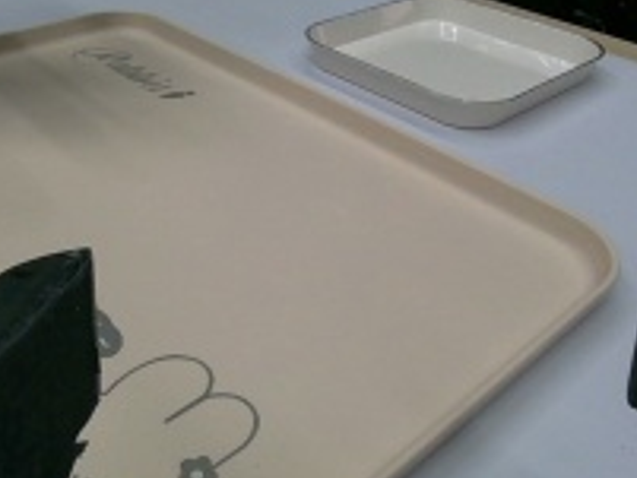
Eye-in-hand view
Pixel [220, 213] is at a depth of two hundred ninety-nine millimetres.
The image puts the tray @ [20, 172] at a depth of three hundred eighteen millimetres.
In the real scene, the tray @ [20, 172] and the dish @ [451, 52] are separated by two hundred eighty-six millimetres, point to point.
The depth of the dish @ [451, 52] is four hundred sixty-three millimetres.
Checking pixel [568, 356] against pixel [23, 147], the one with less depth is pixel [568, 356].
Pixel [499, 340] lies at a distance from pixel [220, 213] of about one hundred twenty-eight millimetres.
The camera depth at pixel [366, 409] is two hundred seventeen millimetres.
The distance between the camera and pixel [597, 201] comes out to three hundred twenty-seven millimetres.
